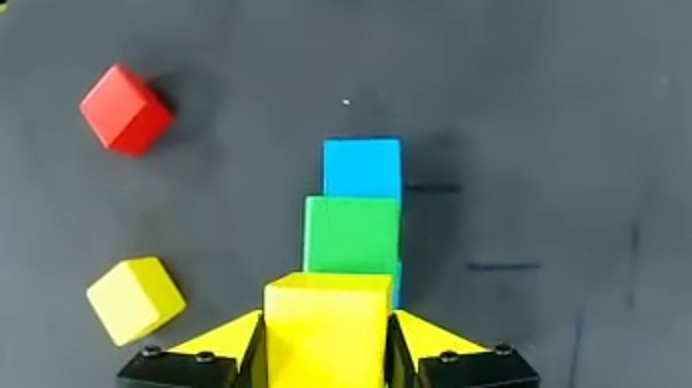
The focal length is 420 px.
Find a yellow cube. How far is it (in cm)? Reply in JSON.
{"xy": [137, 297], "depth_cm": 16.3}
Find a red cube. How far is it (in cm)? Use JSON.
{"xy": [123, 109], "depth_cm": 17.6}
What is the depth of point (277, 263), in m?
0.19
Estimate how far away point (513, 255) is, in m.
0.18
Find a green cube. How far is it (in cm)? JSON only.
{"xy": [351, 233], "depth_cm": 13.2}
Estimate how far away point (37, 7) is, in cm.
22.4
